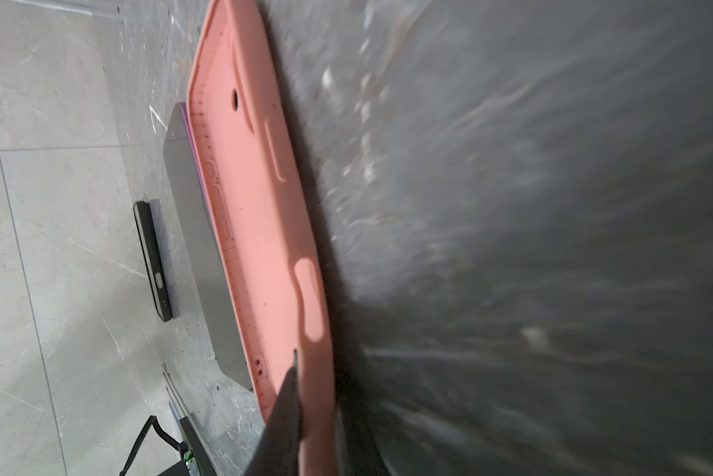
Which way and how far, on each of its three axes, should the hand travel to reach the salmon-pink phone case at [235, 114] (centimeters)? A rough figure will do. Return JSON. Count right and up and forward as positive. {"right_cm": -3, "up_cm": 7, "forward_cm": 6}
